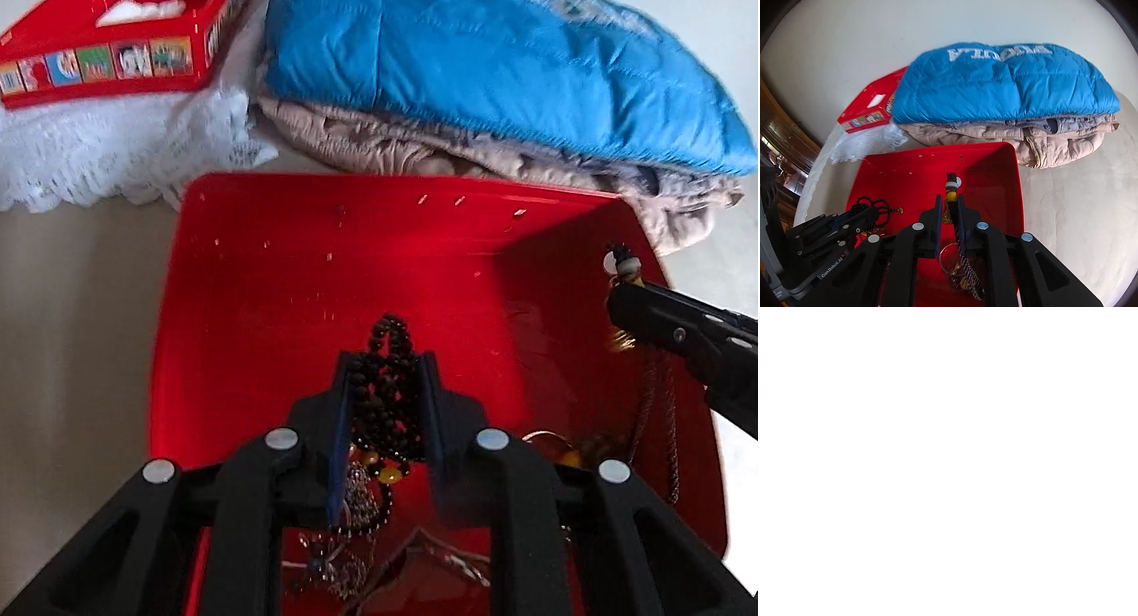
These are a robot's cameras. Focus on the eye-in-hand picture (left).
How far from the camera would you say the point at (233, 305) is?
0.211 m
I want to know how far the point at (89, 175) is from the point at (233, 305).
0.144 m
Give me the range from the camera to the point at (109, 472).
0.158 m
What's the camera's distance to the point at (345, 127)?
0.261 m
